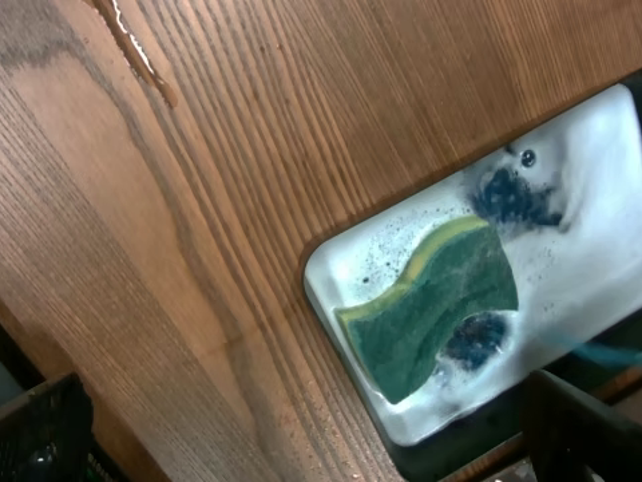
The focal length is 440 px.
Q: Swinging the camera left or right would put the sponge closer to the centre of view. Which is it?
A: Right.
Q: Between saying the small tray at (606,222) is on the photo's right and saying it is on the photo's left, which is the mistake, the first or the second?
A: The second.
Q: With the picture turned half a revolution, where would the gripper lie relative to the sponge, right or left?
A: Right.
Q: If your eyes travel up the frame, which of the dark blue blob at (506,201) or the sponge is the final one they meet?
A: The dark blue blob.
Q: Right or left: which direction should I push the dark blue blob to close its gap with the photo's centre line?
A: Left.
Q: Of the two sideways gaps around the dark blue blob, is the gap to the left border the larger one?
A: Yes.
